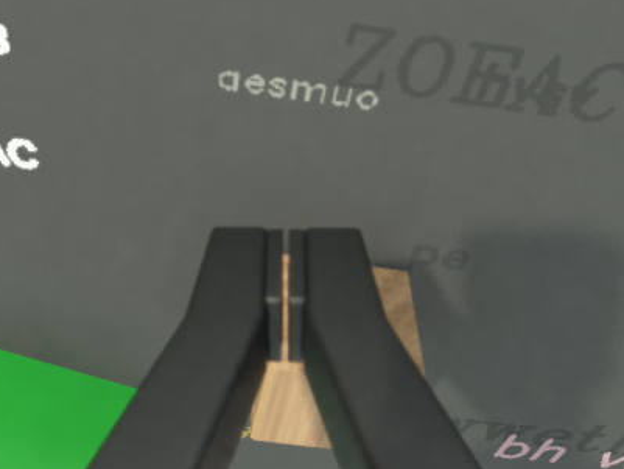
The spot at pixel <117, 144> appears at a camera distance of 0.139m.
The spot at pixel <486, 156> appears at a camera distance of 0.143m.
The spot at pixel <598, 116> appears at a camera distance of 0.136m.
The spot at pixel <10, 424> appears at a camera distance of 0.186m.
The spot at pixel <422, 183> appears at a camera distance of 0.149m.
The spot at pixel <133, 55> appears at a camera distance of 0.123m.
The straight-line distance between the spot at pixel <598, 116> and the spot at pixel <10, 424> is 0.194m.
